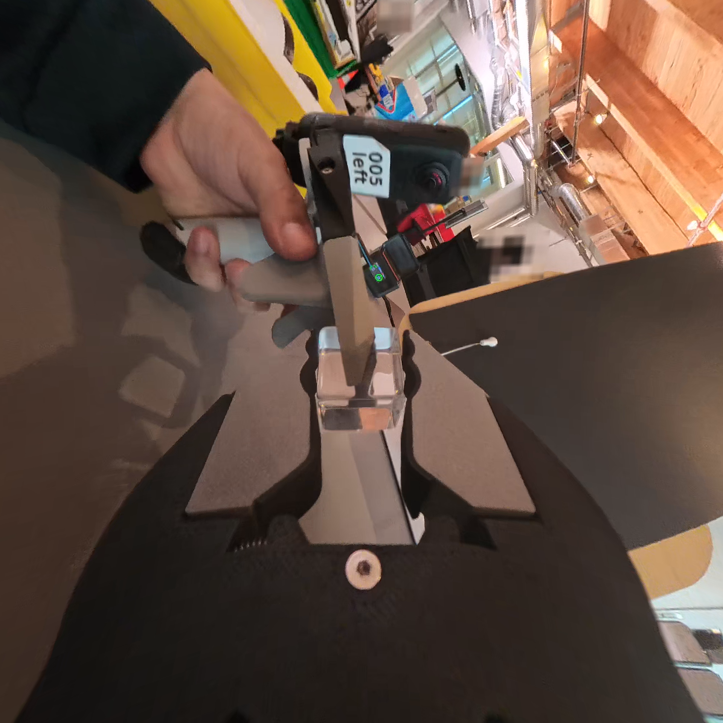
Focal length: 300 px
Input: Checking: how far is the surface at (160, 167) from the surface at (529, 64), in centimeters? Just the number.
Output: 634.5
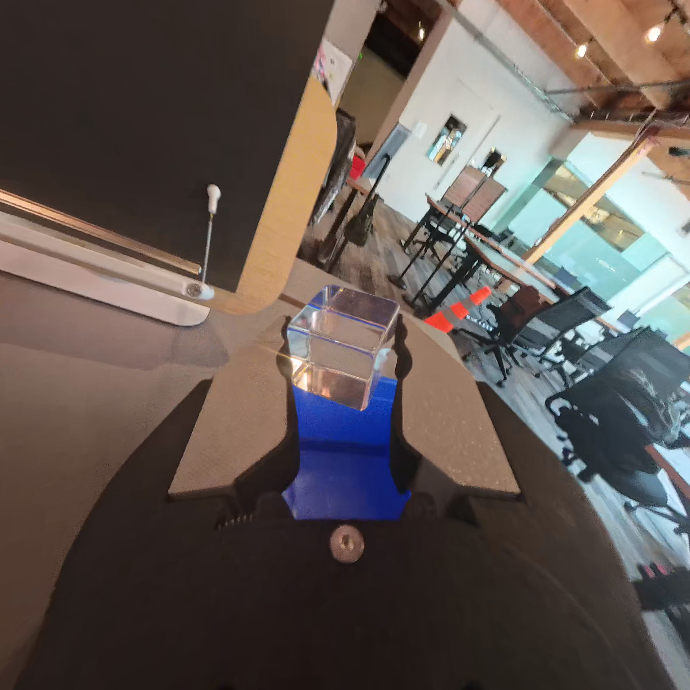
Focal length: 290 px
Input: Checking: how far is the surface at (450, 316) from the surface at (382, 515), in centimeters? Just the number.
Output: 166.1
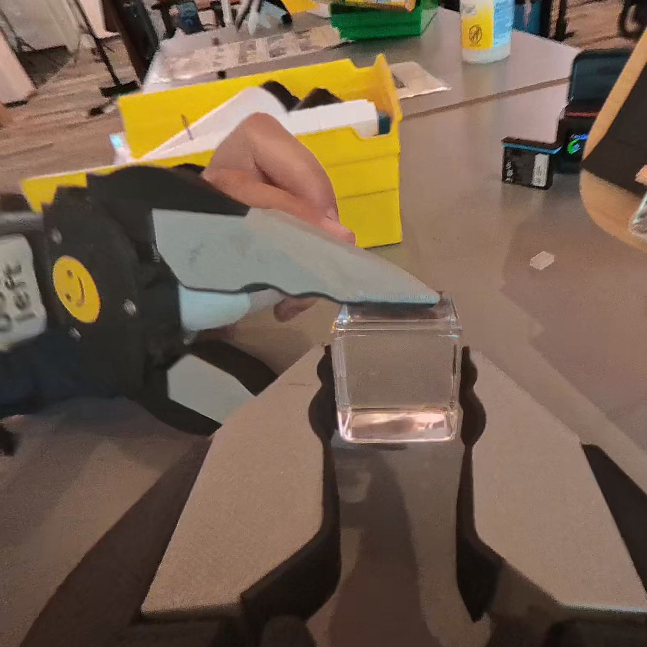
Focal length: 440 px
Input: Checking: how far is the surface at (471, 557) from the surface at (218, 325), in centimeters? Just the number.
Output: 16.0
